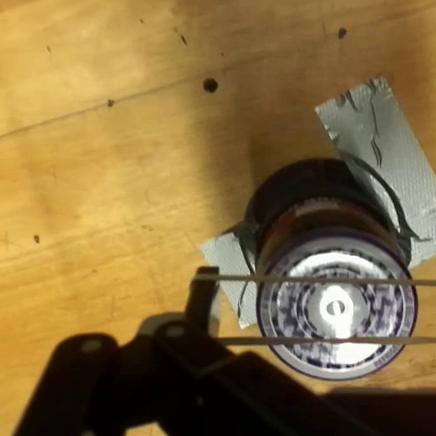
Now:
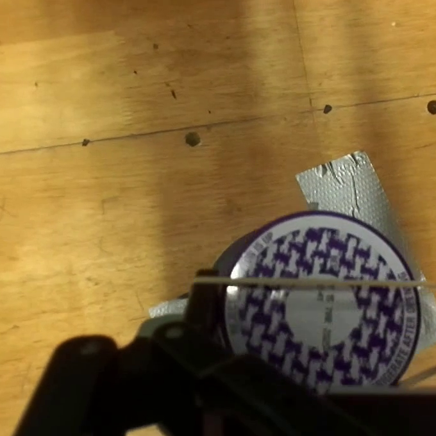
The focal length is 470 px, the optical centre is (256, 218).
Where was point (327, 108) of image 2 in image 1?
[341, 31]
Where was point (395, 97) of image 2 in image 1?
[414, 8]
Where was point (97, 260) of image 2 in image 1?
[146, 210]
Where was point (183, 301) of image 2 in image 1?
[227, 237]
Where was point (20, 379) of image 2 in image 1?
[109, 310]
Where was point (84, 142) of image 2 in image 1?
[109, 103]
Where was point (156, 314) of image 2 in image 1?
[206, 250]
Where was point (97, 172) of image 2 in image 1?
[128, 131]
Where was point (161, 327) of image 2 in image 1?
on the gripper
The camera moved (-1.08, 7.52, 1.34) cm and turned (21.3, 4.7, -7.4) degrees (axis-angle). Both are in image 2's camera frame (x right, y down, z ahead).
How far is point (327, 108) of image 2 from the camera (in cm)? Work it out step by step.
Match in image 1: (341, 31)
Lens distortion: small
Without the rotation = (341, 31) rotated by (-21.3, -4.7, 7.4) degrees = (308, 224)
Parallax in y = 224 - 108 = 116 px
Pixels from centre = 224 - 218 = 6 px
Depth = (focal length * move down - pixels from centre * move ahead) / parallax = (470 * 7.52 - 6 * 1.34) / 116 = (3534.4 - 8.04) / 116 = 3526.36 / 116 = 30.4 cm
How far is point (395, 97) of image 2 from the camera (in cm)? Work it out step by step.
Match in image 1: (414, 8)
Lens distortion: small
Without the rotation = (414, 8) rotated by (-21.3, -4.7, 7.4) degrees = (374, 214)
Parallax in y = 214 - 97 = 117 px
Pixels from centre = 214 - 218 = -4 px
Depth = (focal length * move down - pixels from centre * move ahead) / parallax = (470 * 7.52 - (-4) * 1.34) / 117 = (3534.4 - (-5.36)) / 117 = 3539.76 / 117 = 30.3 cm
